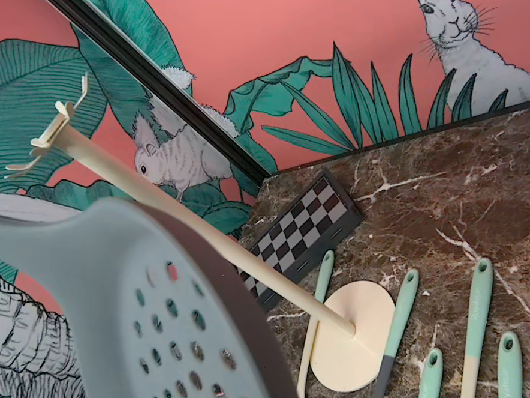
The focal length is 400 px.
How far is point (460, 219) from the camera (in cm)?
51.4
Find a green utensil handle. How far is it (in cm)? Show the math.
Position in the image: (406, 297)
Edge pixels: (390, 356), (414, 269)
Size in the image = √((414 − 390)² + (356 − 269)²) = 90 px
Real size ≈ 10.6 cm
Depth = focal length × real size ÷ size in the image = 400 × 10.6 ÷ 90 = 47.1 cm
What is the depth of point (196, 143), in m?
0.881
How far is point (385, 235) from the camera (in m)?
0.585
